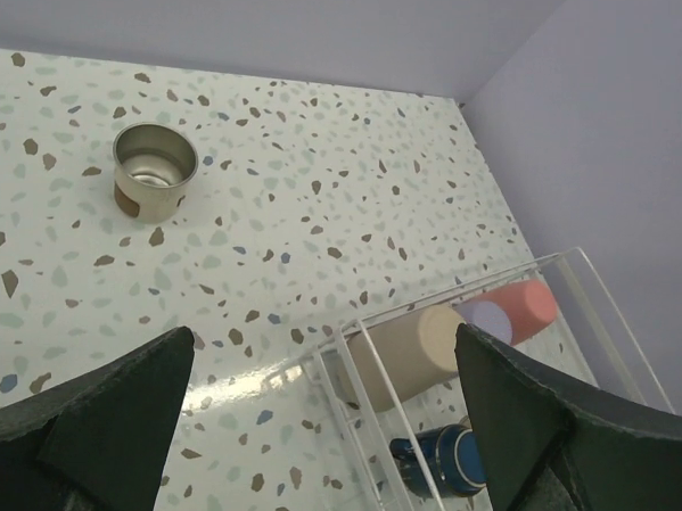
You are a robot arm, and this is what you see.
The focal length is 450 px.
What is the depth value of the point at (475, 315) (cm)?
Roughly 44.3 cm.
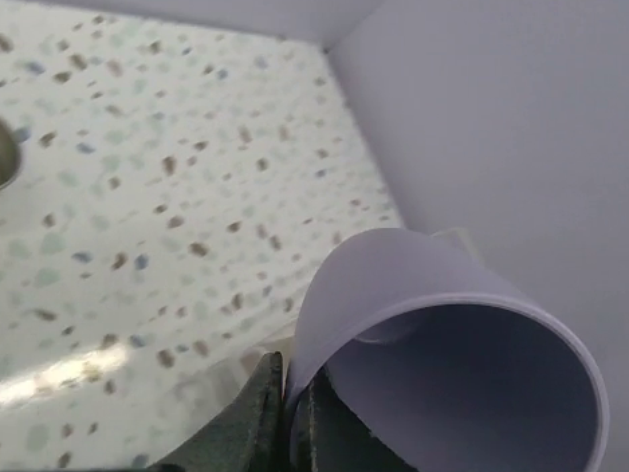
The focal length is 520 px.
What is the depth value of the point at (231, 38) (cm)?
Roughly 76.2 cm.
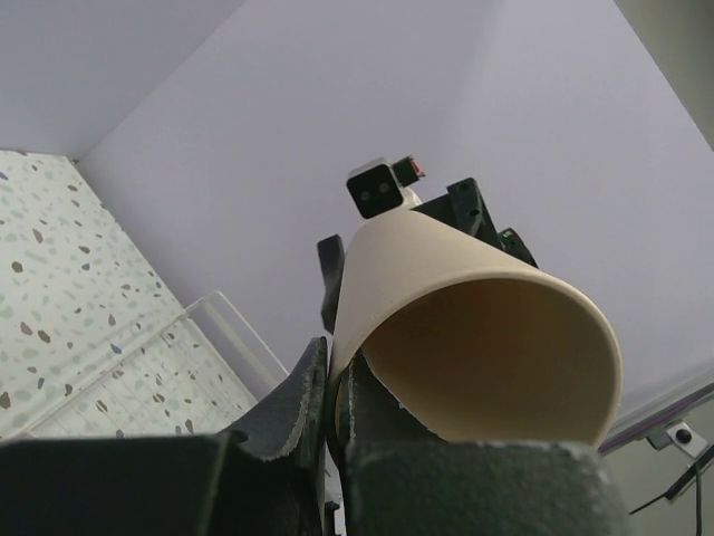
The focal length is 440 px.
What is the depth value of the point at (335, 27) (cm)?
Roughly 76.2 cm.
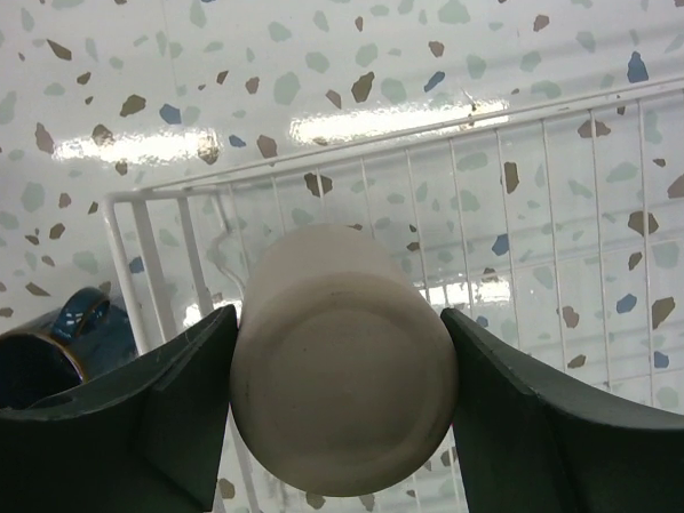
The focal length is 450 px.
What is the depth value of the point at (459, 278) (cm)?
Roughly 31.5 cm.
